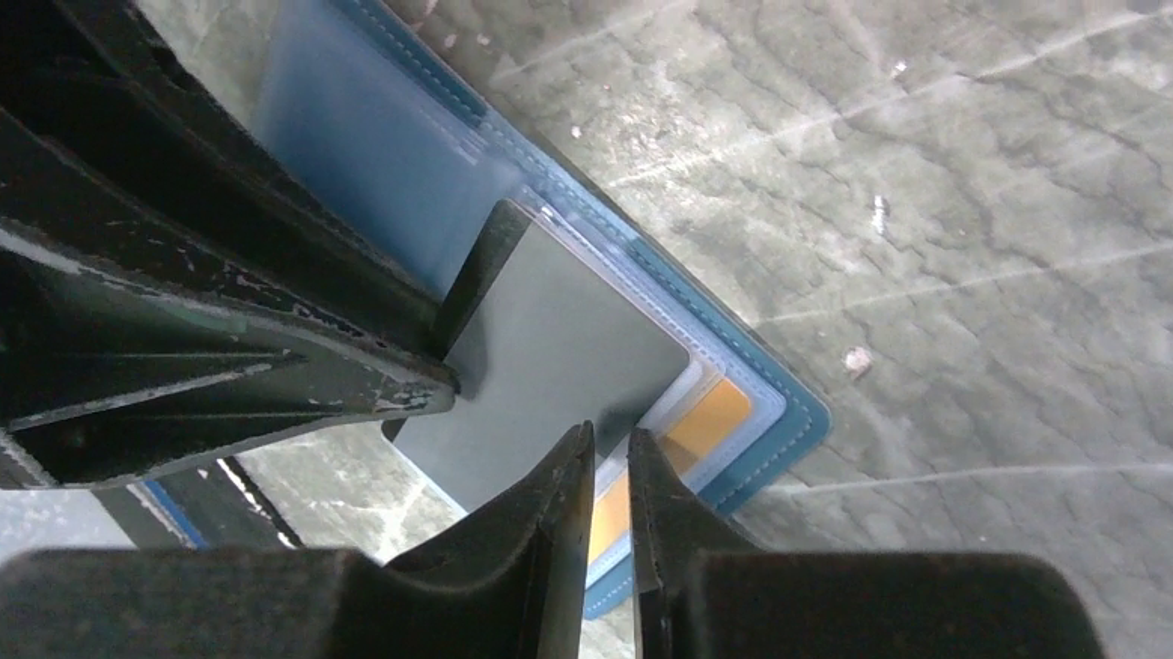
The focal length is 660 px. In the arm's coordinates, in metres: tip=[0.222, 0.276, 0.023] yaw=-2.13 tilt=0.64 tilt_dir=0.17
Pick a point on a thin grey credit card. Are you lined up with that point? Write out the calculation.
Thin grey credit card: at (562, 357)
Going straight down, the gripper lands at: (634, 415)
Error right in the image ≈ -0.016 m
Error up in the image ≈ 0.015 m
Image right, in the arm's axes = (cos(yaw), sin(yaw)) = (cos(-2.13), sin(-2.13)) = (-0.531, -0.848)
Image up, in the arm's axes = (-sin(yaw), cos(yaw)) = (0.848, -0.531)
Move = error right × image right + error up × image up = -0.016 × (-0.531, -0.848) + 0.015 × (0.848, -0.531) = (0.021, 0.006) m
Target = tip + move = (0.222, 0.276) + (0.021, 0.006) = (0.243, 0.282) m
Distance to move = √(0.021² + 0.006²) = 0.022 m
Lined up (within 0.02 m)? 0.022 ≥ 0.02, so no
